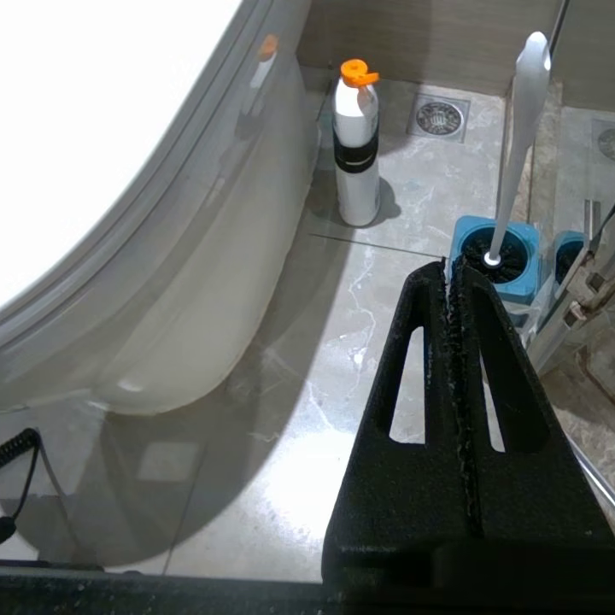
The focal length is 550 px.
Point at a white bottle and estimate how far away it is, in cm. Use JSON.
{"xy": [356, 96], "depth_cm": 63.0}
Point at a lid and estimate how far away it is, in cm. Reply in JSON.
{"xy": [10, 103], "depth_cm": 36.9}
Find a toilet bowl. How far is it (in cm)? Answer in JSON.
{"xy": [79, 152], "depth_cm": 35.0}
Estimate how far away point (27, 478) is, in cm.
65.6
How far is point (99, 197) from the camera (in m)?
0.343
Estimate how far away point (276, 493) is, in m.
0.649
